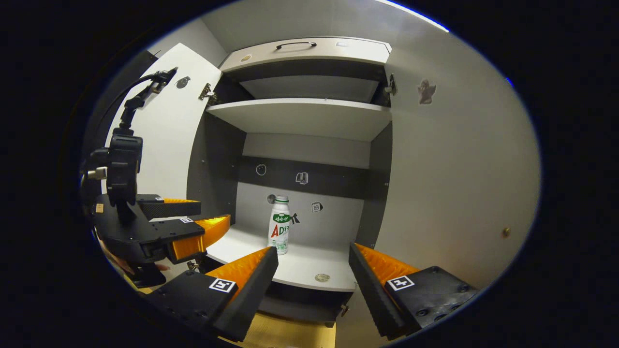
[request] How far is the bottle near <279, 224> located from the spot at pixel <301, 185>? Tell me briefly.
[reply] My estimate is 18.0 cm.
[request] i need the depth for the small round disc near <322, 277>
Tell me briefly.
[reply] Estimated at 29.7 cm.
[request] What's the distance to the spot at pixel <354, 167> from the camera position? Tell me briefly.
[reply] 49.8 cm.
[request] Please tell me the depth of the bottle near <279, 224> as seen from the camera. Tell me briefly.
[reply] I'd say 38.5 cm.
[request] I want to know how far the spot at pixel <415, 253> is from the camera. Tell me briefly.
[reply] It's roughly 12.0 cm from the lens.
